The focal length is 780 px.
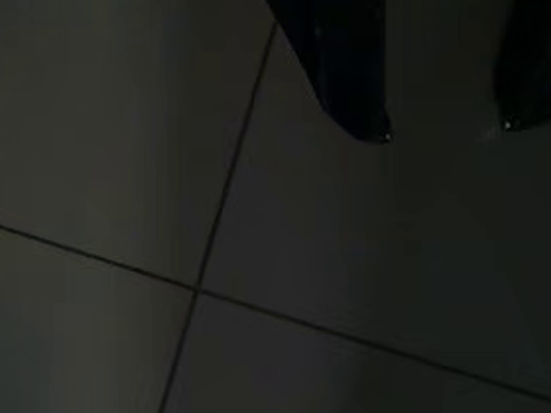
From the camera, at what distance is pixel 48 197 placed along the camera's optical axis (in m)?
0.67

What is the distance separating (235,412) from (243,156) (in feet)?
0.70

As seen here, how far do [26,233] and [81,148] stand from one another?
8.5 centimetres

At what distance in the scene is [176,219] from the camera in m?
0.66

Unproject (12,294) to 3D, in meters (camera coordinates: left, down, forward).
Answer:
(0.217, 0.074, 0.683)

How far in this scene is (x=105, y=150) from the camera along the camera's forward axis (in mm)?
664

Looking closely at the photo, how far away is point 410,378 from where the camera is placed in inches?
25.07

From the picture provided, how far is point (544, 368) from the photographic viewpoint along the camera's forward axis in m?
0.62

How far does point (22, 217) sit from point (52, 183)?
3.8cm

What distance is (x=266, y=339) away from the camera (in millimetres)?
653

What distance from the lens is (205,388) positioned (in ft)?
2.17

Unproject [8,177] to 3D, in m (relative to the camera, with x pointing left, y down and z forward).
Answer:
(0.218, -0.023, 0.679)

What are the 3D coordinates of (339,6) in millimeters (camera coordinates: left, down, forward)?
(-7, -20, 80)

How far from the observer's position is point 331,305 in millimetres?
644

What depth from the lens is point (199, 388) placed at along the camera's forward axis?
0.66 metres
